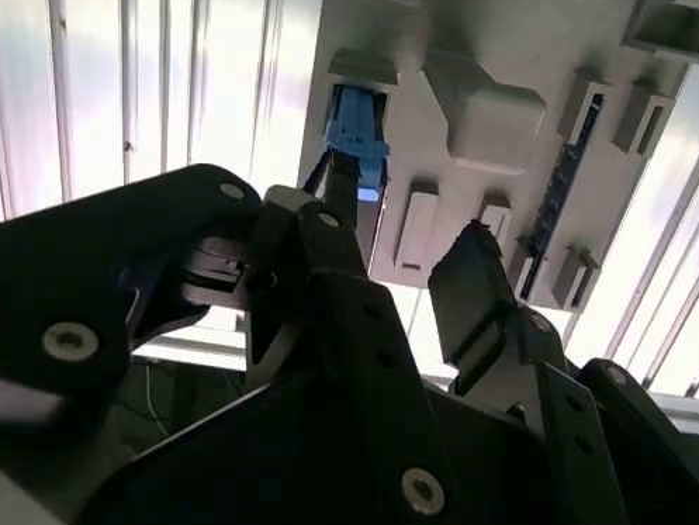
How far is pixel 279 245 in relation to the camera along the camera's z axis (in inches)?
4.22

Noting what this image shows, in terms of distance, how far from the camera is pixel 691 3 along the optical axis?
263 millimetres

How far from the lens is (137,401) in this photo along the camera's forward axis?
4.994ft

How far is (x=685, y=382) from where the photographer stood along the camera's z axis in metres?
0.433

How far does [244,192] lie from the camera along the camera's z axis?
109 millimetres

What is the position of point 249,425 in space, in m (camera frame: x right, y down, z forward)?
(-0.013, 0.021, 0.072)

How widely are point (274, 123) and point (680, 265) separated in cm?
29.4

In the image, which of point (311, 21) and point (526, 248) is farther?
point (526, 248)

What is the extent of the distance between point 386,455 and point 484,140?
150 millimetres

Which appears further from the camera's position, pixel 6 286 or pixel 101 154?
pixel 101 154

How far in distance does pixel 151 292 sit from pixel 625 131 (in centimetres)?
31.0

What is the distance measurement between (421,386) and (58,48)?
33.6 cm

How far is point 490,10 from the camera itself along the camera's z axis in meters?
0.301

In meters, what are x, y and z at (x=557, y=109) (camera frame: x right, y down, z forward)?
(0.124, -0.091, 0.325)

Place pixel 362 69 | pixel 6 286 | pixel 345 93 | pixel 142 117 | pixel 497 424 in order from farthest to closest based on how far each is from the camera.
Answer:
1. pixel 142 117
2. pixel 362 69
3. pixel 345 93
4. pixel 497 424
5. pixel 6 286

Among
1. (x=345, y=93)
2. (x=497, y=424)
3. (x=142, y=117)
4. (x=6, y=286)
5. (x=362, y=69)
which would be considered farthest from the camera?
(x=142, y=117)

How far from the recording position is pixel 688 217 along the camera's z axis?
0.364m

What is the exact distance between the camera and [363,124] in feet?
0.768

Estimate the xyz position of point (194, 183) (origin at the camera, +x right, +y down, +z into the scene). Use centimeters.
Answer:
(-2.8, -1.5, 10.4)

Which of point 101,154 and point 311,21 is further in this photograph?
point 101,154

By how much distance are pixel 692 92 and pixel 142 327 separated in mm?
353

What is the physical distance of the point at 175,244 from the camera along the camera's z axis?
0.090 metres

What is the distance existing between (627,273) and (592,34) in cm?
17.0
